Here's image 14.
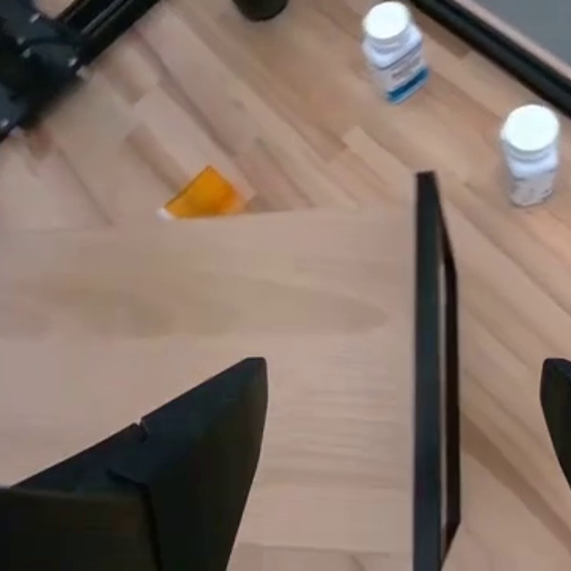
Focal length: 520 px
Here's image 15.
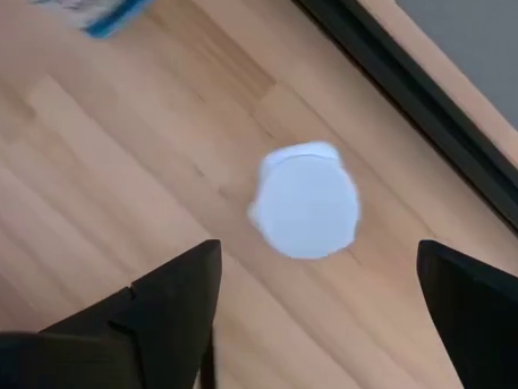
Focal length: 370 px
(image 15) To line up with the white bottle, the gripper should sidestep left.
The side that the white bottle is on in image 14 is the right.
